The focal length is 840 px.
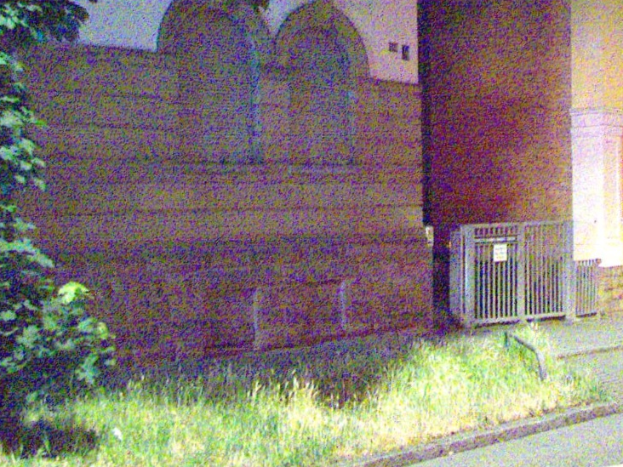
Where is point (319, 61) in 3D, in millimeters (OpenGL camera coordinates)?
(95, 2049, -10483)

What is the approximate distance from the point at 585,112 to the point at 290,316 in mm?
7776

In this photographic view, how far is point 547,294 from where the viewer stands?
14099mm

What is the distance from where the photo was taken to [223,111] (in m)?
9.53

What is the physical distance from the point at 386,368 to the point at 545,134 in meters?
9.52

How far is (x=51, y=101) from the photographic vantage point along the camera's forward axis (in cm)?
796

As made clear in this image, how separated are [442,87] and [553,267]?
5.11 m

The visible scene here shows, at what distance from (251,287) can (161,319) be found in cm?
129

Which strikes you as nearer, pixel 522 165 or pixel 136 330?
pixel 136 330

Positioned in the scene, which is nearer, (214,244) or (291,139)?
(214,244)

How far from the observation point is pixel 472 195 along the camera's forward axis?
16897 millimetres

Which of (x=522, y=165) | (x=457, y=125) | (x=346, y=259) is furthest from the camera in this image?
(x=457, y=125)

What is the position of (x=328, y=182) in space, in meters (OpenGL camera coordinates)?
(0.20, 0.60, -10.39)

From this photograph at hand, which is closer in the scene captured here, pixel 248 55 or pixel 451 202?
pixel 248 55

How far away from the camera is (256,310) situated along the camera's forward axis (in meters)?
9.67

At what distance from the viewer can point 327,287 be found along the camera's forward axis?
10453 mm

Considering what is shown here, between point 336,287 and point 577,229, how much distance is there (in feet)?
21.1

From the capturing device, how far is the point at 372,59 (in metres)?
10.9

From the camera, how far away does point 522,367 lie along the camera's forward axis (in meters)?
8.31

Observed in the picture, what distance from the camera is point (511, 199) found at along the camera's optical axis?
16286mm

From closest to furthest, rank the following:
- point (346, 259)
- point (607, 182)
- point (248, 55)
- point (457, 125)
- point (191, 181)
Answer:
point (191, 181), point (248, 55), point (346, 259), point (607, 182), point (457, 125)

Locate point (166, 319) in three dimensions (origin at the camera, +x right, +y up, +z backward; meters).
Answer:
(-1.52, -0.87, -8.78)

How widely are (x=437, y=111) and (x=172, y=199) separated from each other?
31.9 ft
